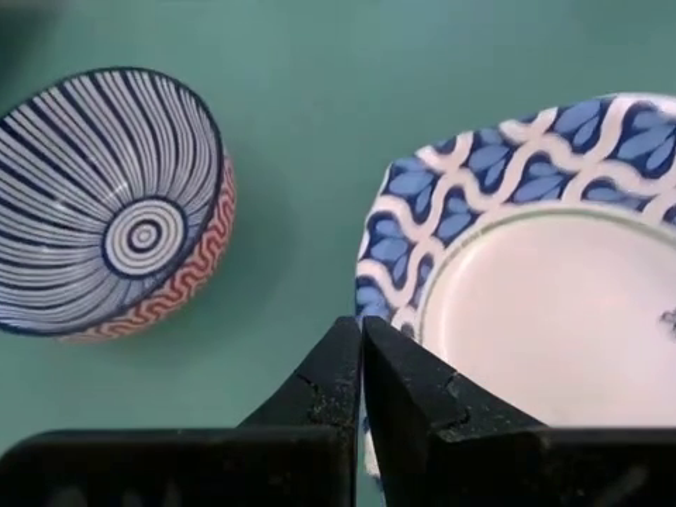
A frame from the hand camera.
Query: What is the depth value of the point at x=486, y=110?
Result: 24.0 centimetres.
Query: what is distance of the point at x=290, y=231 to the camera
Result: 22.4 centimetres.
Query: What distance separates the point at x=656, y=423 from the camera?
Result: 17.1 centimetres.
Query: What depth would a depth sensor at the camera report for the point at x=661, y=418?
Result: 17.1 centimetres.
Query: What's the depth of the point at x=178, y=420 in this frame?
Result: 19.4 centimetres.
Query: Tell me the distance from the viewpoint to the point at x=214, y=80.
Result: 26.8 centimetres.
